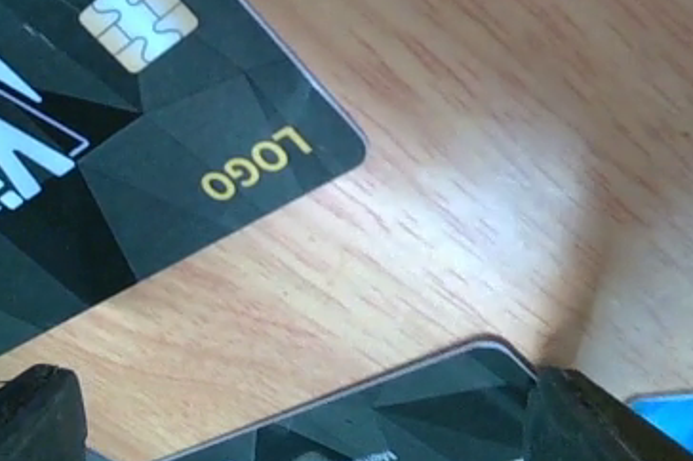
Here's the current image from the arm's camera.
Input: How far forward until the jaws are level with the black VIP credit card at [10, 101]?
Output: 0.9 centimetres
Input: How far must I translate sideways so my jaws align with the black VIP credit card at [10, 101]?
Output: Left 3.4 centimetres
